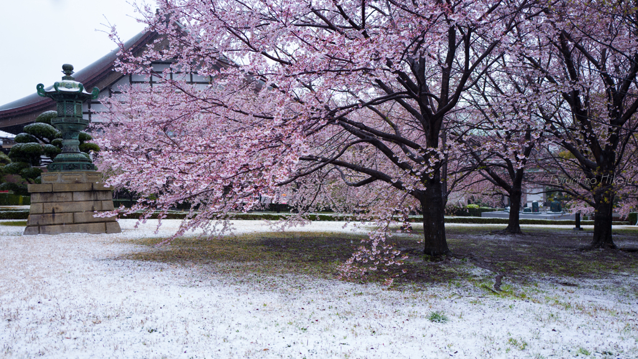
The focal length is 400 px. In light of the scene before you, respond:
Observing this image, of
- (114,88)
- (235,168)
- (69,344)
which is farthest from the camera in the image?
(114,88)

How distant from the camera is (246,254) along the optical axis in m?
10.2

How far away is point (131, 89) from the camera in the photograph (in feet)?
56.8

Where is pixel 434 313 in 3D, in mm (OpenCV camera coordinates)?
(1465, 1694, 5066)

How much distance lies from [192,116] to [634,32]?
31.6 feet

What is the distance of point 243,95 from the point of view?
10.3m

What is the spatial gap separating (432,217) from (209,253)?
5.57 m

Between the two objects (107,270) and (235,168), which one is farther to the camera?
(107,270)

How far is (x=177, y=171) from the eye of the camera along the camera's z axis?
6211 mm

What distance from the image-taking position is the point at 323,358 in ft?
12.1

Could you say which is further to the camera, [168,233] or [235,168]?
[168,233]

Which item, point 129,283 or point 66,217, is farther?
point 66,217

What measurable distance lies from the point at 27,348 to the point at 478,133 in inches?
526

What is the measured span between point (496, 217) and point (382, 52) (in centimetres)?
2663

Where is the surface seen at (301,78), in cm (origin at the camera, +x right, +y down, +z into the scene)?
(-28, -158, 622)

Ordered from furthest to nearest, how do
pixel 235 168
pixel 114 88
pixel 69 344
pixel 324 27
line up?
pixel 114 88 → pixel 324 27 → pixel 235 168 → pixel 69 344

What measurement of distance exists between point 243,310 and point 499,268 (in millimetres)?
5999

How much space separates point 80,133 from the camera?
17.3 metres

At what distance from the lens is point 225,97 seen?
9.44 meters

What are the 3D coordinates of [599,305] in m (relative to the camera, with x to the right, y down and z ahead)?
(4.05, 1.81, 5.76)

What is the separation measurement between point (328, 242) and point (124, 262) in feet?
22.1

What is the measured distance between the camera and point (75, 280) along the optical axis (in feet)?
21.3

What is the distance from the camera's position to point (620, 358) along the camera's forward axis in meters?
3.83
